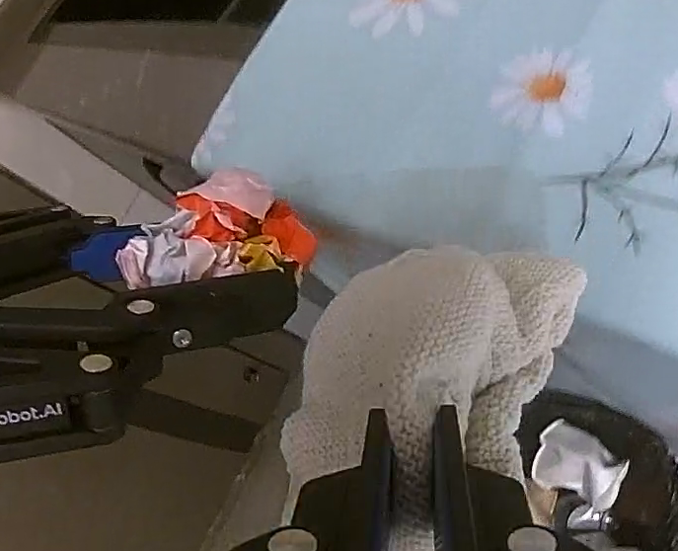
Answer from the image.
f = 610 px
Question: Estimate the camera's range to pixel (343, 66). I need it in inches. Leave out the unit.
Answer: 10.7

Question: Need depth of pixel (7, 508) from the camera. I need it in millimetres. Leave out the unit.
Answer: 847

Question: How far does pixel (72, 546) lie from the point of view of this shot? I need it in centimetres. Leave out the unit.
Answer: 97.5

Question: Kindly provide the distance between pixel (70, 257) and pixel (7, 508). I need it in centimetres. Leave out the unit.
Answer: 89.1

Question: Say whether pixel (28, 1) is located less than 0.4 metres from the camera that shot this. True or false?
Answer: false

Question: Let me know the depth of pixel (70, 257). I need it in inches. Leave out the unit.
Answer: 7.7

